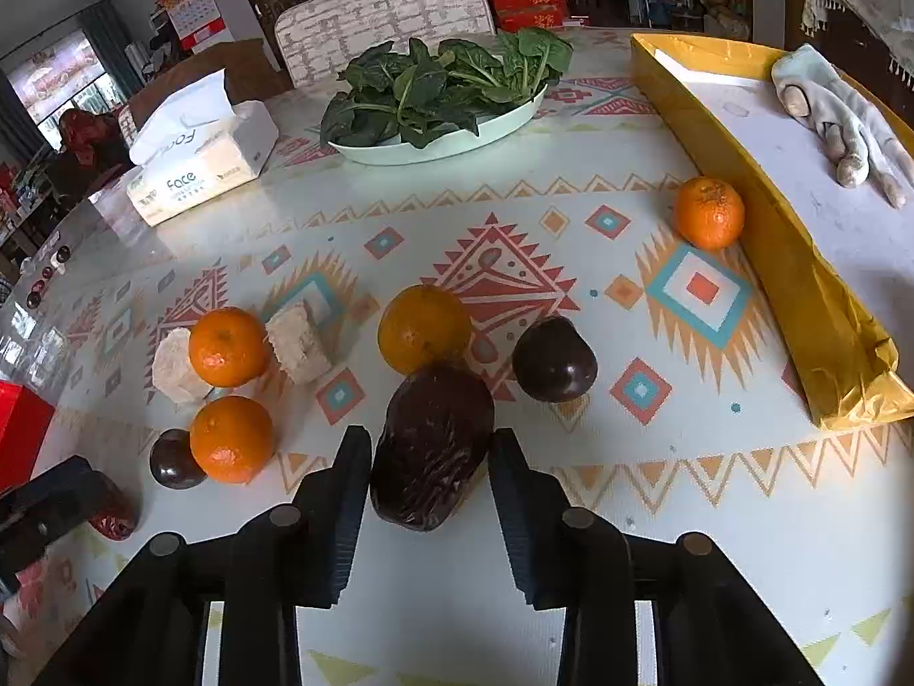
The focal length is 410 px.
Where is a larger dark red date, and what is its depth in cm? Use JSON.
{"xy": [432, 444], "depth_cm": 10.6}
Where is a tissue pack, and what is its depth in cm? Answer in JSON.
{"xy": [198, 157], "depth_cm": 28.7}
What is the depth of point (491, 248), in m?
0.185
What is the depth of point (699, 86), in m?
0.234
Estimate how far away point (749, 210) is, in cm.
12.7
